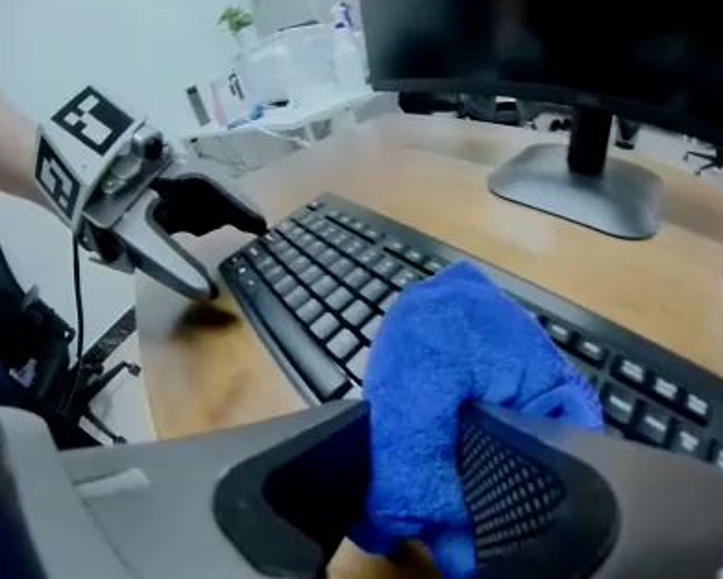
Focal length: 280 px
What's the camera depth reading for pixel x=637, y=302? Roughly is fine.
134 millimetres
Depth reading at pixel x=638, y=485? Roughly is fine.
33 millimetres
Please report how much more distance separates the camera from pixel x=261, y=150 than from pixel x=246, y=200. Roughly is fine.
1169 millimetres
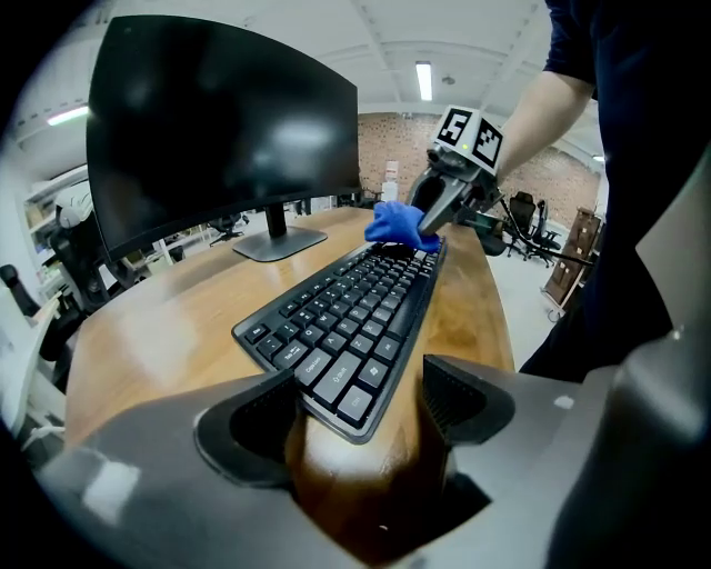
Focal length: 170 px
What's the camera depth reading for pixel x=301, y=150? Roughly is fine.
299 millimetres
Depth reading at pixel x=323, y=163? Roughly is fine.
366 millimetres
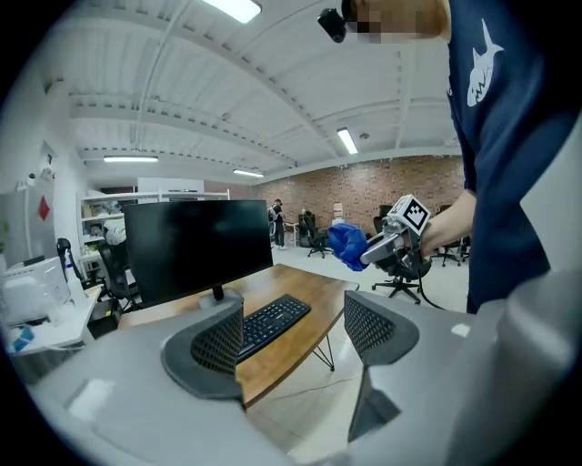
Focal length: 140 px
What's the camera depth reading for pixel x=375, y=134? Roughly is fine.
2620 millimetres
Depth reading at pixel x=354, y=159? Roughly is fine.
3652 millimetres
